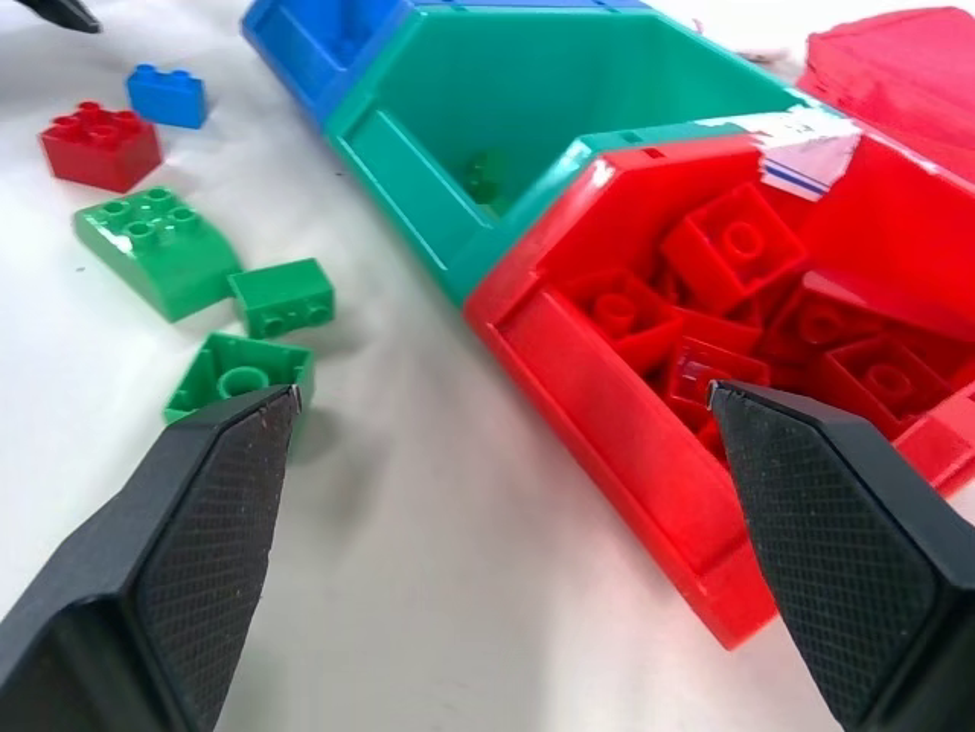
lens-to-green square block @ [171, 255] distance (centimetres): 20
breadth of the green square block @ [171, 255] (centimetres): 3
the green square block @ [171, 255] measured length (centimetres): 5
